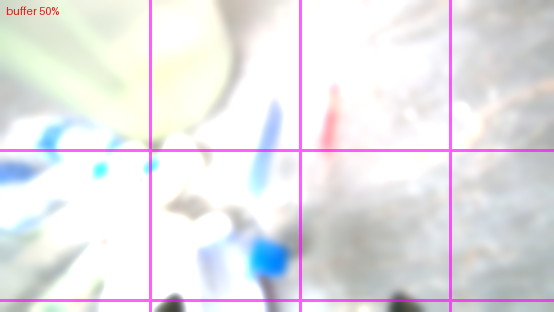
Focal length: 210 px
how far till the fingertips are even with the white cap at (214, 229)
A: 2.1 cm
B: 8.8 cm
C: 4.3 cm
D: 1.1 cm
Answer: B
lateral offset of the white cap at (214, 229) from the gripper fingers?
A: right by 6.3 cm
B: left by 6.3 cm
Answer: B
